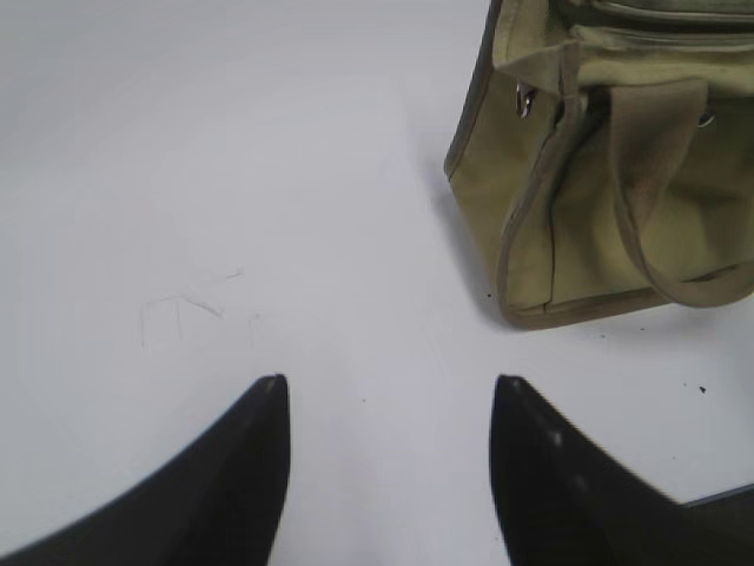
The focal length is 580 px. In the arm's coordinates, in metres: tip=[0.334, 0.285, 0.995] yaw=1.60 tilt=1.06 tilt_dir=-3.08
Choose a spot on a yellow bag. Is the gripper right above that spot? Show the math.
Yellow bag: at (589, 190)
Spot straight below the gripper: below the picture
Gap right in the picture: about 0.109 m
Gap up in the picture: about 0.189 m
Picture right, in the arm's axes = (cos(yaw), sin(yaw)) = (cos(1.60), sin(1.60)) = (-0.029, 1.000)
Picture up, in the arm's axes = (-sin(yaw), cos(yaw)) = (-1.000, -0.029)
Move = gap right * picture right + gap up * picture up = 0.109 * (-0.029, 1.000) + 0.189 * (-1.000, -0.029) = (-0.192, 0.104) m
New position = tip + move = (0.334, 0.285) + (-0.192, 0.104) = (0.142, 0.389) m
Distance to move = sqrt((-0.192)^2 + 0.104^2) = 0.218 m
Lined up (within 0.02 m)? 0.218 >= 0.02, so no
